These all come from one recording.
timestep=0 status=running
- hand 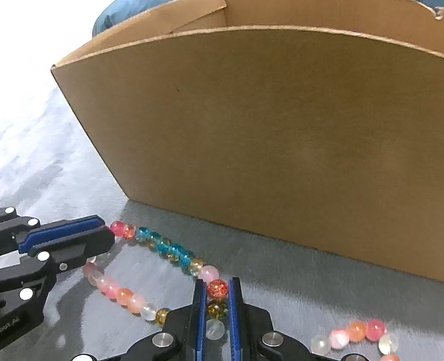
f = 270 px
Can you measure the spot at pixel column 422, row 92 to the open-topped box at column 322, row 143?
39 millimetres.
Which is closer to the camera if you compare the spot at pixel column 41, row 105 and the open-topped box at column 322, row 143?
The open-topped box at column 322, row 143.
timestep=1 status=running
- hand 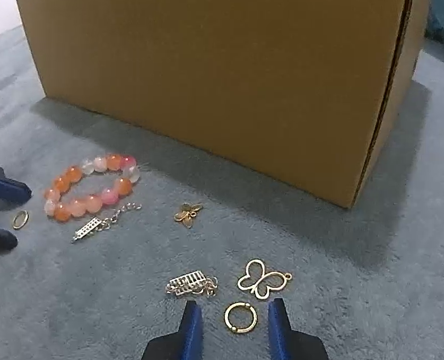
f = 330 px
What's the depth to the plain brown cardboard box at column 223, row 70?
141 millimetres.
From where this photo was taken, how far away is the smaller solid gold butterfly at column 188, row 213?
155 millimetres.
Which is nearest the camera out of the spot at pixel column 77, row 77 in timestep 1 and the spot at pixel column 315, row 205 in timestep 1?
The spot at pixel column 315, row 205 in timestep 1.
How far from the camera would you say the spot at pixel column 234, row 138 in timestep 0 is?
103 millimetres.
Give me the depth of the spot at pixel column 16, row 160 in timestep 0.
299 millimetres.
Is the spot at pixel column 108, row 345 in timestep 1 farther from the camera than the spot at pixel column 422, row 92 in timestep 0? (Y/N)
Y.
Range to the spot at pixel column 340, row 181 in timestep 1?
142 millimetres.
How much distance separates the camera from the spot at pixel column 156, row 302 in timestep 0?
129 millimetres.
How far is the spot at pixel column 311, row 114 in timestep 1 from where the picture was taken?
130 millimetres.
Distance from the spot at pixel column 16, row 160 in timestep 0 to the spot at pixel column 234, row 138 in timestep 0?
356 millimetres.
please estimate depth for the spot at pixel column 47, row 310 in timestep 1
119 millimetres.
